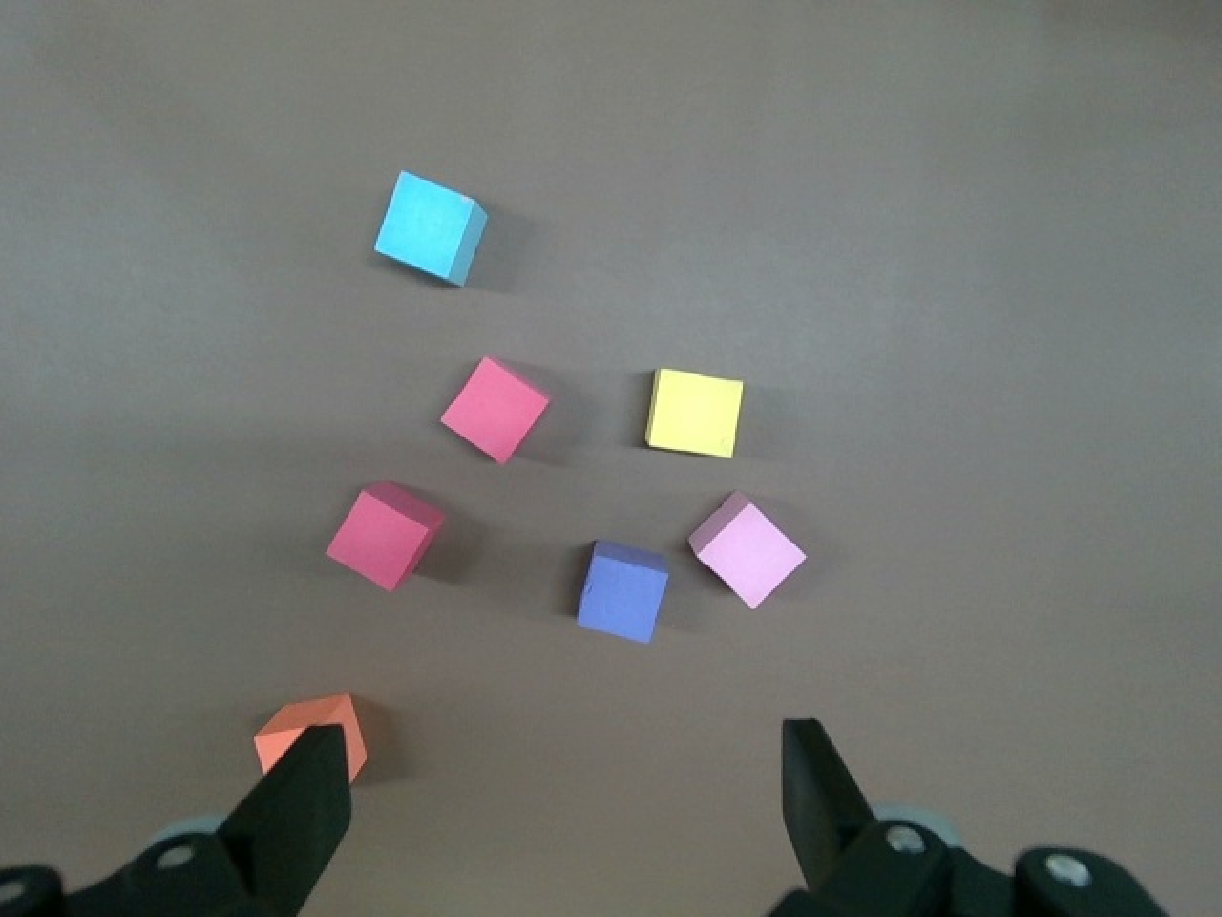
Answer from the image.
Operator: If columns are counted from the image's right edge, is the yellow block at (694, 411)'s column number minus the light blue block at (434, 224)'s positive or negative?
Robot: Negative.
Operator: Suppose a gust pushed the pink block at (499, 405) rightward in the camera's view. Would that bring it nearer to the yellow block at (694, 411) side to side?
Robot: Yes.
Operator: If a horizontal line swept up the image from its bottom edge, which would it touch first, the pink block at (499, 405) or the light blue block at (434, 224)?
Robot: The pink block.
